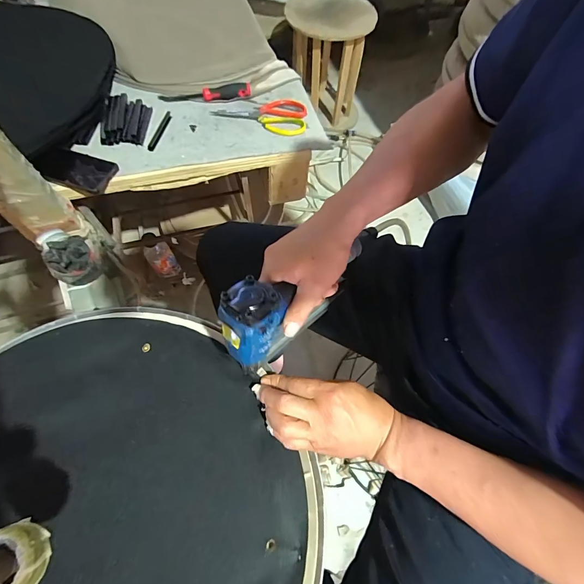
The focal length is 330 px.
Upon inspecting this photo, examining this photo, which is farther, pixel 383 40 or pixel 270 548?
pixel 383 40

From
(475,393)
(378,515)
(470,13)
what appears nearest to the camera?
(475,393)

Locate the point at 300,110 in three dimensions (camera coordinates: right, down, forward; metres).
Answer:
(0.021, -0.393, 0.736)

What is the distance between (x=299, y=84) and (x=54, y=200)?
23.79 inches

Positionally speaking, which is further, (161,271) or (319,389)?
(161,271)

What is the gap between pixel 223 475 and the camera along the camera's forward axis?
1.208 feet

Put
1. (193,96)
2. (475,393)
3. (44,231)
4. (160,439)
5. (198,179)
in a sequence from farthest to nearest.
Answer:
(193,96) → (198,179) → (44,231) → (160,439) → (475,393)

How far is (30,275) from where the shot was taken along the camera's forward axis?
3.654 ft

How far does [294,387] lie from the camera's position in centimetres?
37.2

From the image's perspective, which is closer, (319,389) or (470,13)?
(319,389)

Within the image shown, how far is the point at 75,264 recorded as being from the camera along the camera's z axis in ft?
1.922

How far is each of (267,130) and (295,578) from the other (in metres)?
0.737

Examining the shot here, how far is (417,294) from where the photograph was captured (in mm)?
439

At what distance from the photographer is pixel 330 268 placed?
340 mm

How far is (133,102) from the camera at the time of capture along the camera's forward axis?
0.724 metres

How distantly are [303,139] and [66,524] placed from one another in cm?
71.6

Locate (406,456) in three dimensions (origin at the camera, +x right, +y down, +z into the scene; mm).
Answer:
(120, 172, 335)

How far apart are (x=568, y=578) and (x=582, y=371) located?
17.4cm

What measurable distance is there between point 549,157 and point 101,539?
0.518 meters

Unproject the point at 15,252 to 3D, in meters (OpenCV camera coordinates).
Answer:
(-0.870, -0.122, 1.078)

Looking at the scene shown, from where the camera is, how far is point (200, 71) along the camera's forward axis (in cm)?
78.1

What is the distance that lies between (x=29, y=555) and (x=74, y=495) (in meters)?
0.120

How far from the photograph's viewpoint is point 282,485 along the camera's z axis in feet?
1.189
